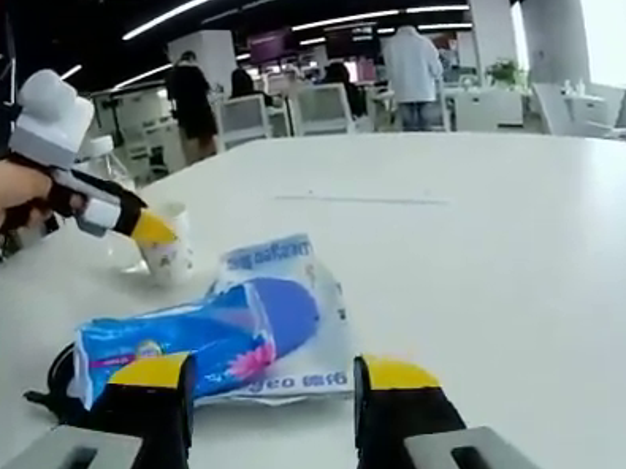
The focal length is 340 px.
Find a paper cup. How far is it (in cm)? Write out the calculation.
Location: (171, 260)
Opposite edges: (140, 248), (189, 241)
Span in pixels = sqrt((189 - 140)^2 + (248 - 241)^2) = 49 px
Real span ≈ 5.4 cm
Depth = focal length * real span / span in pixels = 340 * 5.4 / 49 = 37.5 cm
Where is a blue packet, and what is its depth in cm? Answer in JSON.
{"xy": [225, 328], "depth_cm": 22.9}
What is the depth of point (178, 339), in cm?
21.5
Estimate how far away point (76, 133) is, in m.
0.250
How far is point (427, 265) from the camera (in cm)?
31.2
